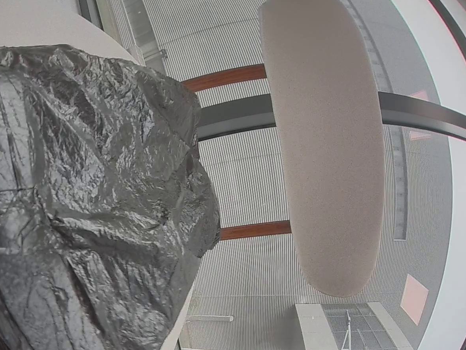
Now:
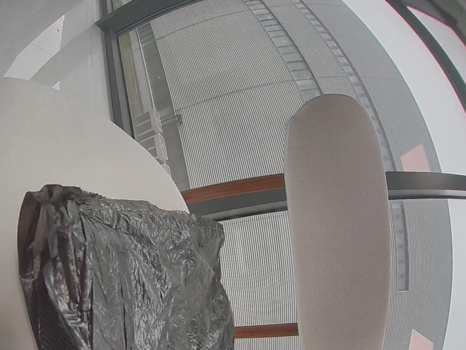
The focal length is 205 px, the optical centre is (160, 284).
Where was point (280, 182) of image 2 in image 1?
[260, 72]
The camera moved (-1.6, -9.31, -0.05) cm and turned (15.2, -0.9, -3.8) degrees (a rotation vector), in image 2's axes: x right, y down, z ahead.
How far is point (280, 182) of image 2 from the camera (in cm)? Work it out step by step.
Match in image 1: (260, 72)
Lens distortion: too large to triangulate
Depth ~ 29.5 cm
